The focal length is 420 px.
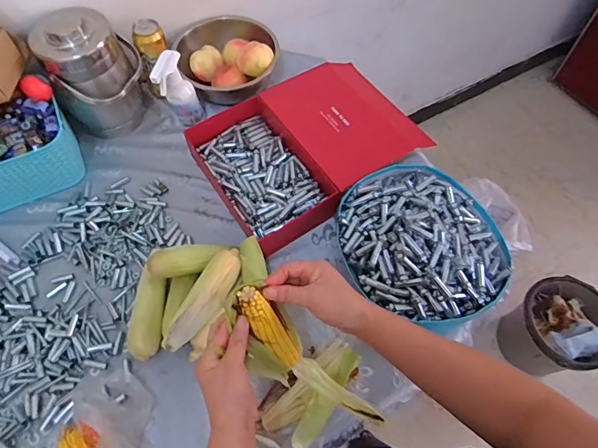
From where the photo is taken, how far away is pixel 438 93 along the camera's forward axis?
1.887 m

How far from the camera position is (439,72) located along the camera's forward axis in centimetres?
182.7

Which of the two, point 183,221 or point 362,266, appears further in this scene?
point 183,221

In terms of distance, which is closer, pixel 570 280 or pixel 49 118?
pixel 49 118

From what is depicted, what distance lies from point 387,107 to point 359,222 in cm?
31.1

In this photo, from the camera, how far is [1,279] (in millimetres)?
785

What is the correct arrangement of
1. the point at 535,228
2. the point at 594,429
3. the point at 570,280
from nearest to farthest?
1. the point at 594,429
2. the point at 570,280
3. the point at 535,228

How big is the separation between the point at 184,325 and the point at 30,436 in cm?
29.5

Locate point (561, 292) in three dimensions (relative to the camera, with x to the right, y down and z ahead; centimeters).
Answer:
(85.2, 22.3, 137.8)

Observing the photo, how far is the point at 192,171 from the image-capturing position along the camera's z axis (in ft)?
2.965

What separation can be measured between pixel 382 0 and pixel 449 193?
84.5 centimetres

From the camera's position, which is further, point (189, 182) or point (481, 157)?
point (481, 157)

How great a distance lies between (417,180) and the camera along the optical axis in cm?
80.3

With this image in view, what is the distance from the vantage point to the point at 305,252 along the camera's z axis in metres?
0.817

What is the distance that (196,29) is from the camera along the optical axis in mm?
950

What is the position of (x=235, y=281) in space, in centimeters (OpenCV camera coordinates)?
(-10.5, 9.5, 70.3)

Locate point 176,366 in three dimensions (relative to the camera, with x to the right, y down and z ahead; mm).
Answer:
(-207, 240, 715)

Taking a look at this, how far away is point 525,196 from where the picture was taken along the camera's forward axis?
191.5cm

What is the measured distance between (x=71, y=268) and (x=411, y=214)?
625 millimetres

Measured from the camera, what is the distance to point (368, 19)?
1381mm

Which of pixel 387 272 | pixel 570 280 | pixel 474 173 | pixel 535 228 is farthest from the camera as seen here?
pixel 474 173

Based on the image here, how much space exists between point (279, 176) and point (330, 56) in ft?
2.582

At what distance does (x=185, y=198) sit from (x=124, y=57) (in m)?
0.317
